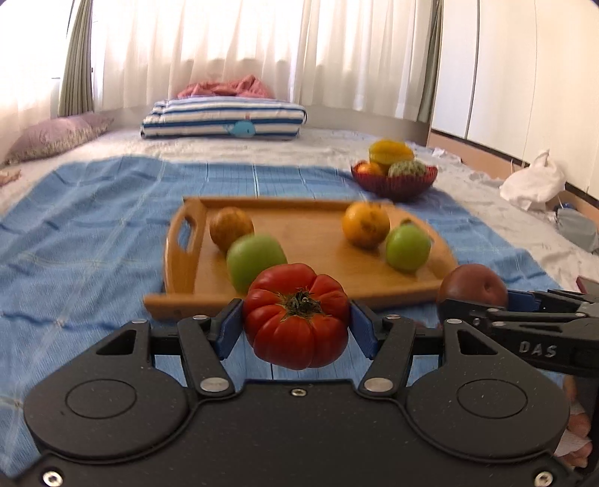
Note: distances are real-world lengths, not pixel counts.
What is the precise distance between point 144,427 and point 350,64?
186.4cm

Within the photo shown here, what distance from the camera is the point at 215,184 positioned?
1.804 ft

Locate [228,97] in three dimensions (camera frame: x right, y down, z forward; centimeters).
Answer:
(-31.5, -61.6, 111.0)

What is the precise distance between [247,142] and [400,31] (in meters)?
1.360

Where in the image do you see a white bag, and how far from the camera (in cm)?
(534,184), 71.8 cm

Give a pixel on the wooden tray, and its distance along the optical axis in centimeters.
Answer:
(318, 240), 38.4 centimeters

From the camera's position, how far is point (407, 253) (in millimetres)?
321

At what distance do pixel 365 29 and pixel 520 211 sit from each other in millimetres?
1440

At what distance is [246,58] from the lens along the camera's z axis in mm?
1407

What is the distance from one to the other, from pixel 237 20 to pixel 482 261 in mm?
1710

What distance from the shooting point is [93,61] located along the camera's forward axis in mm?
1110

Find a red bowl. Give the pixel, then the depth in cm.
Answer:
(395, 184), 57.8 cm

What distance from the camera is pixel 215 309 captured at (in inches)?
9.09

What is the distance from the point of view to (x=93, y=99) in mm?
1226

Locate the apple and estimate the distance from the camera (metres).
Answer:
[474, 287], 0.177 metres

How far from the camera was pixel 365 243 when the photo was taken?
363 mm

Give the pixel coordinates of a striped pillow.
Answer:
(225, 118)

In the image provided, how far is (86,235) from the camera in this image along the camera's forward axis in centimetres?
32.0

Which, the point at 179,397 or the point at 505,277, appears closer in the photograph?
the point at 179,397

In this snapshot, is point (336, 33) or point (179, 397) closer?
point (179, 397)

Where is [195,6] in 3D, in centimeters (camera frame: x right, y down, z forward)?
(-61.1, -135.4, 113.9)

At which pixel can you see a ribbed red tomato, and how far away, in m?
[298,317], 0.130 m
